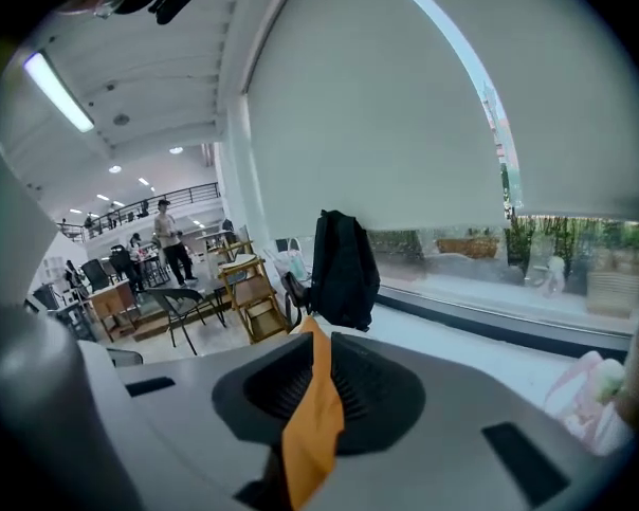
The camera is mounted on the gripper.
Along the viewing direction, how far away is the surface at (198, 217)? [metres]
5.663 metres

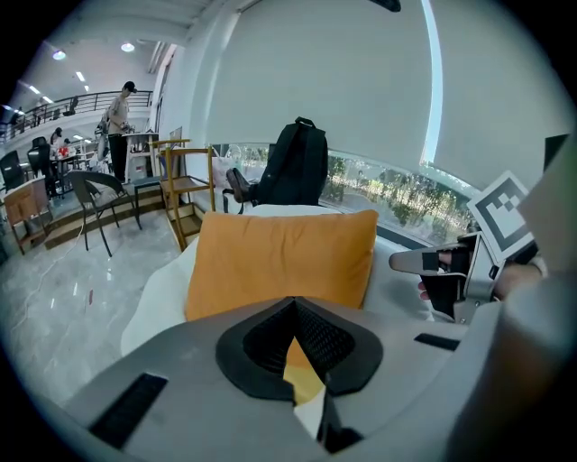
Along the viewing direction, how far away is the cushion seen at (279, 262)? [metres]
0.273 metres

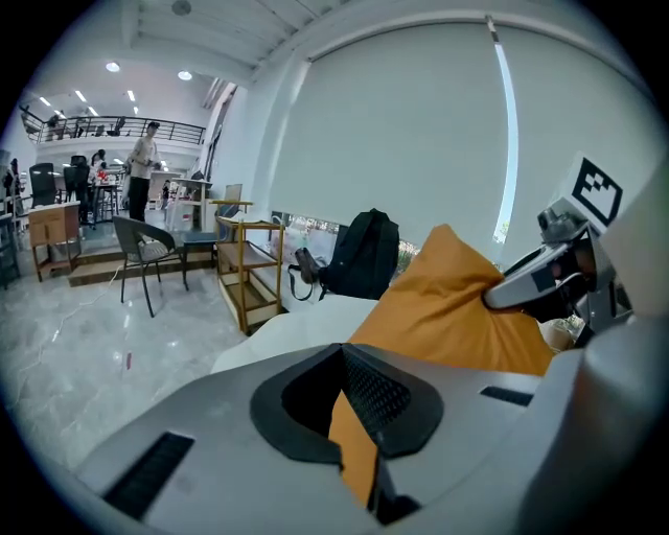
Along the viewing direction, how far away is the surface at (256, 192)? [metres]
1.271 metres

